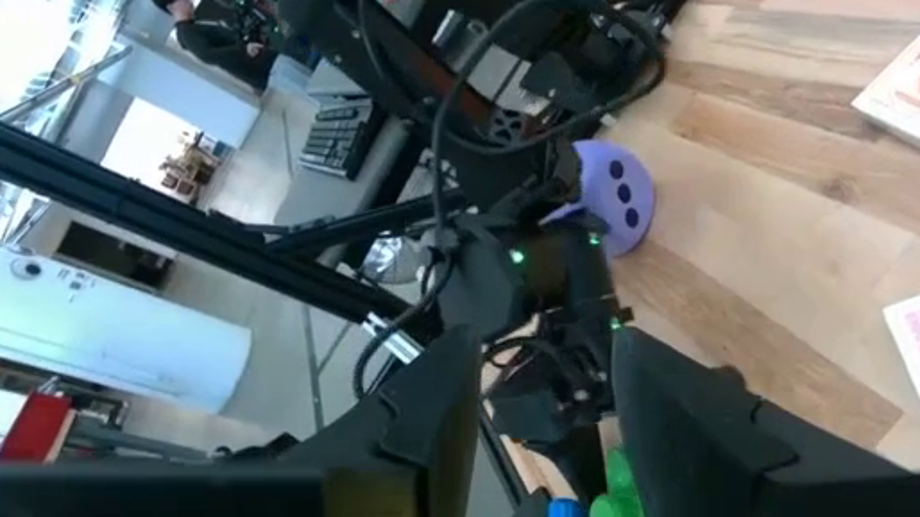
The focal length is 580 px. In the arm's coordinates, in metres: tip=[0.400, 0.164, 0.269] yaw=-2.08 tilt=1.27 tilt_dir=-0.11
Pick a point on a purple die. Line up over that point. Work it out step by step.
Purple die: at (618, 197)
Going straight down, the gripper lands: right of the image
Offset right in the image ~ -0.132 m
Offset up in the image ~ 0.294 m
Image right, in the arm's axes = (cos(yaw), sin(yaw)) = (cos(-2.08), sin(-2.08)) = (-0.487, -0.873)
Image up, in the arm's axes = (-sin(yaw), cos(yaw)) = (0.873, -0.487)
Move = offset right * image right + offset up * image up = -0.132 * (-0.487, -0.873) + 0.294 * (0.873, -0.487) = (0.321, -0.028) m
New position = tip + move = (0.400, 0.164) + (0.321, -0.028) = (0.721, 0.136) m
Distance to move = sqrt(0.321**2 + (-0.028)**2) = 0.322 m
Lined up before moving (within 0.02 m)? 0.322 >= 0.02, so no
